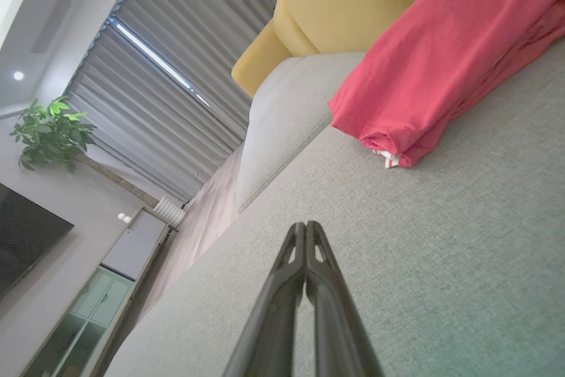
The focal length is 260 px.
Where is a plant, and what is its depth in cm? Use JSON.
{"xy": [51, 130], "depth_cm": 246.3}
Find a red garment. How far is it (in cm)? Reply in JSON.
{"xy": [439, 78], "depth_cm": 19.6}
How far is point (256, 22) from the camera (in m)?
3.017
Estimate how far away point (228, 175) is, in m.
2.870
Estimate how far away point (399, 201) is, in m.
0.194
